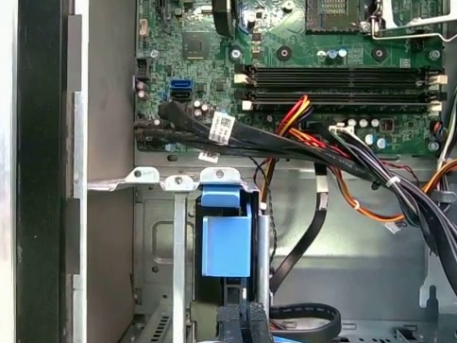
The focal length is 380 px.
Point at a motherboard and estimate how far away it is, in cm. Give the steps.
Position in the image: (254, 24)
Endpoints: (137, 41), (442, 46)
Span in the image = sqrt((442 - 137)^2 + (46 - 41)^2) = 305 px
Real span: about 24.3 cm
Distance = focal length * real span / span in the image = 380 * 24.3 / 305 = 30.3 cm
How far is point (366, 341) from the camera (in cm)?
29.7
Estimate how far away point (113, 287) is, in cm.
25.9
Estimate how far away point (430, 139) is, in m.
0.294
